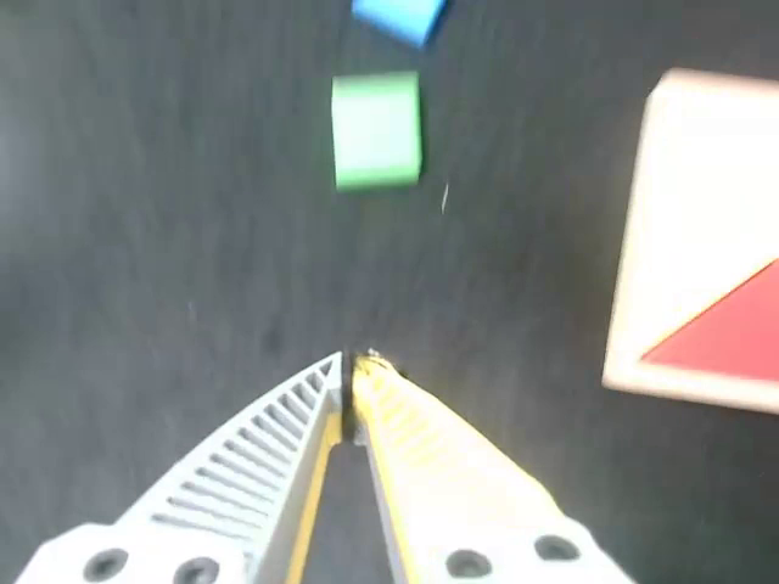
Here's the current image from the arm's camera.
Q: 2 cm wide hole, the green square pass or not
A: No.
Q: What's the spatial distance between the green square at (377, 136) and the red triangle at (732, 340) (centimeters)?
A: 16.6
